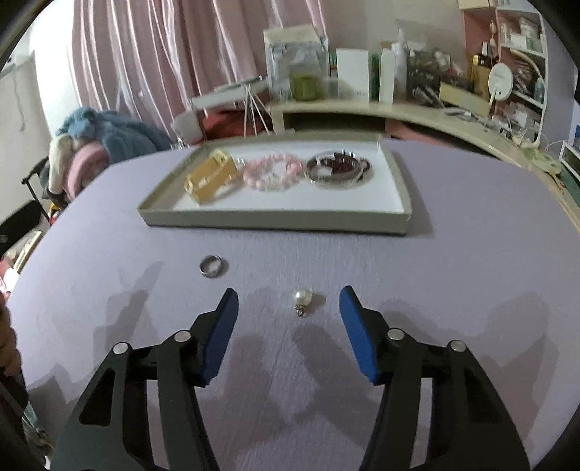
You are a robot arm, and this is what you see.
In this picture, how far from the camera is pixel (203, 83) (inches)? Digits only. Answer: 33.1
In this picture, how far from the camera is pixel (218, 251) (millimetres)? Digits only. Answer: 201
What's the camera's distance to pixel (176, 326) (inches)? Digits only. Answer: 5.9
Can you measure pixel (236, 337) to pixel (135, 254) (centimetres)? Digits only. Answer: 16.6
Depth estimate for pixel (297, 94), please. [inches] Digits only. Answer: 24.6
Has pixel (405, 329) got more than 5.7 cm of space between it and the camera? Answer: yes
